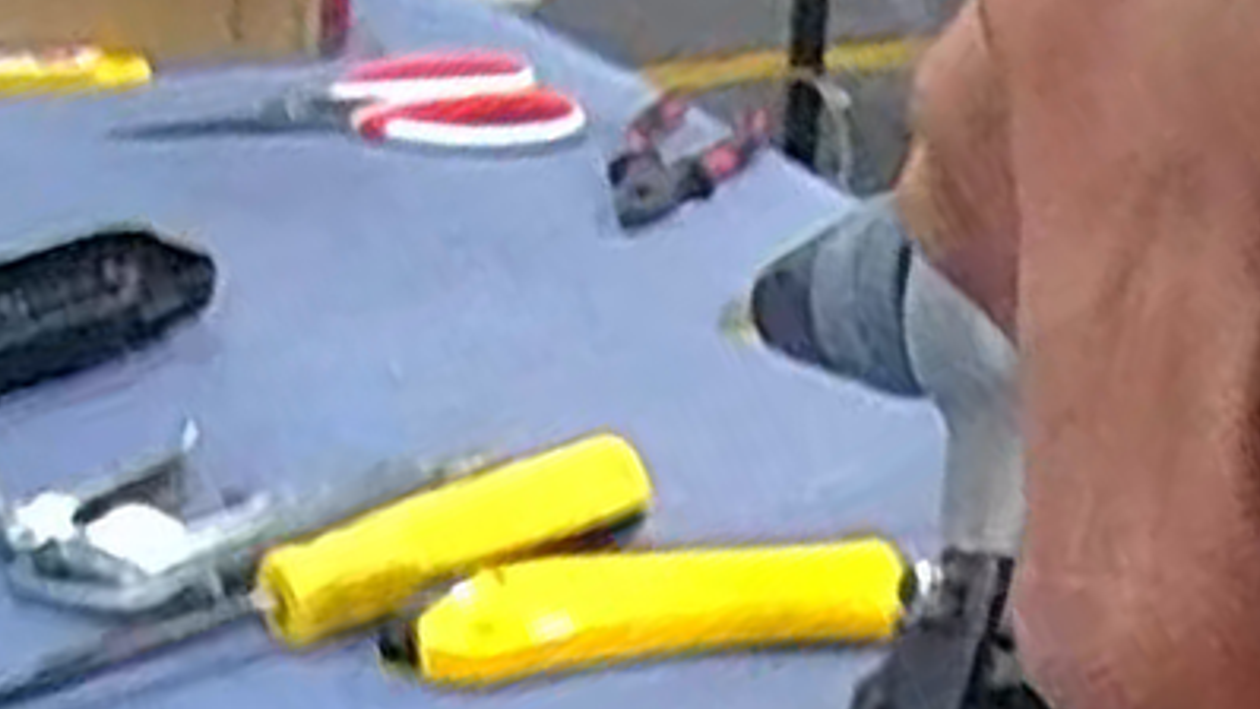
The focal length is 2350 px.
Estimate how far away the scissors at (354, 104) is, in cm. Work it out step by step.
Edges: (120, 128), (584, 128)
Real span parallel to the image plane ~ 19.5 cm
Apparent span = 584 - 120 = 464 px
Depth = focal length * real span / apparent span = 2350 * 19.5 / 464 = 98.8 cm
